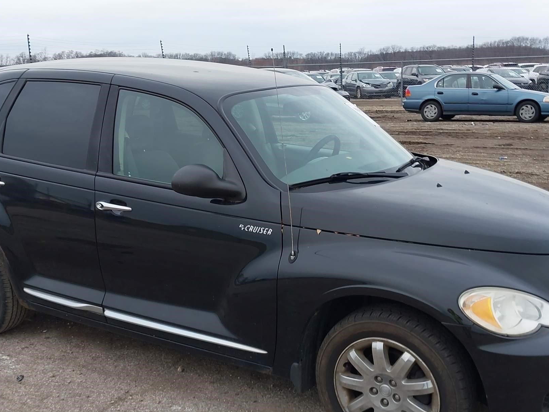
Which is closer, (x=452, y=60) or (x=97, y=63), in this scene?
(x=97, y=63)

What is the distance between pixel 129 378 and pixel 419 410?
193 centimetres

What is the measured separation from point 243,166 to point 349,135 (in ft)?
3.15

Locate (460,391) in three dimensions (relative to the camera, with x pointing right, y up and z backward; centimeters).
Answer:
(85, -84, -318)

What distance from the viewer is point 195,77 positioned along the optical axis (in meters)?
4.32

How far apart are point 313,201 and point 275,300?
21.4 inches

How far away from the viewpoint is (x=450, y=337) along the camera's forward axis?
128 inches

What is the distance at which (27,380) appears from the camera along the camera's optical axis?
4.35m

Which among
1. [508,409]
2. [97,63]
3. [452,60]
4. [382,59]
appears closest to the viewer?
[508,409]

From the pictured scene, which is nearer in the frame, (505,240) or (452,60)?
(505,240)

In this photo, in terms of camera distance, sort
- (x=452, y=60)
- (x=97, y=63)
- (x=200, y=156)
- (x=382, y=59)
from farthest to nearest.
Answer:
(x=382, y=59), (x=452, y=60), (x=97, y=63), (x=200, y=156)

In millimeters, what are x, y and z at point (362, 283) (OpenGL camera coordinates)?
(415, -369, -3339)

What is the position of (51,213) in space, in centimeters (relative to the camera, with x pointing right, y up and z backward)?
(-139, -5, -441)

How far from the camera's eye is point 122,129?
14.0 ft

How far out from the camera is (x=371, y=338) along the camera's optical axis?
11.0 ft

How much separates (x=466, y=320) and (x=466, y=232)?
44cm

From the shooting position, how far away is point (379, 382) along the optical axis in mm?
3377

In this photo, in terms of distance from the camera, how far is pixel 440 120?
70.0 ft

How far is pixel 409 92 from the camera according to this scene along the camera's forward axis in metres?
21.7

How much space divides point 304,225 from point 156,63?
1849mm

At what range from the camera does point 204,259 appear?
3856mm

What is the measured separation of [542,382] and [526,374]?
0.30ft

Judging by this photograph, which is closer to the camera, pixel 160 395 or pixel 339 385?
pixel 339 385
